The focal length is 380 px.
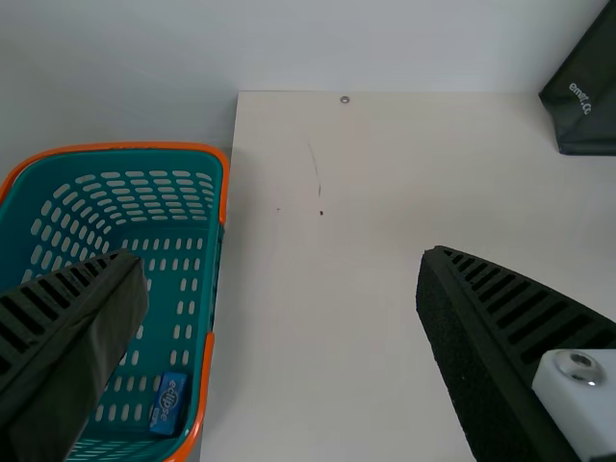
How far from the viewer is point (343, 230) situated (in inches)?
19.29

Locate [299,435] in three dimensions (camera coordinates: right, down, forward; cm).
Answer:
(-0.9, 21.5, 38.1)

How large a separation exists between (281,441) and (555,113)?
586 mm

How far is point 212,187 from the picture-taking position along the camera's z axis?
0.547 m

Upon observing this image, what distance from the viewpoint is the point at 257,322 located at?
0.435m

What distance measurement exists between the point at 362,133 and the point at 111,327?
0.517m

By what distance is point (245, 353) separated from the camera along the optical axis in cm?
42.0

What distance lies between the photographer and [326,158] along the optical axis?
544 millimetres

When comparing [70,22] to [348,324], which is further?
[70,22]

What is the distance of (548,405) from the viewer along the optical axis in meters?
0.063

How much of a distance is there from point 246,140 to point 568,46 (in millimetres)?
485

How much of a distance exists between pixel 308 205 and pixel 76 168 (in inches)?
12.68

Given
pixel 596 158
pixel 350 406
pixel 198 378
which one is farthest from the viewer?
pixel 596 158

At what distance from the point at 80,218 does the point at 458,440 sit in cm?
57.0

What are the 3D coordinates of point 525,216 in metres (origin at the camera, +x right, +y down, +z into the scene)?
(0.290, -0.012, 0.499)

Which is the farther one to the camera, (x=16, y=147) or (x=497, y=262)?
(x=16, y=147)

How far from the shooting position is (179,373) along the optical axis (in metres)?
0.516

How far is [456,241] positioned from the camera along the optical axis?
18.98 inches

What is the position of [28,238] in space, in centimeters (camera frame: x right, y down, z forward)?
(-34.7, 1.6, 46.1)

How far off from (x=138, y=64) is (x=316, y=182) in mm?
324

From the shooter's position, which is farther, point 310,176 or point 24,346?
point 310,176

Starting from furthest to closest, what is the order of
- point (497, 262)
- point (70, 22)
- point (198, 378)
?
point (70, 22) → point (497, 262) → point (198, 378)

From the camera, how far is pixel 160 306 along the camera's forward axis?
1.916ft
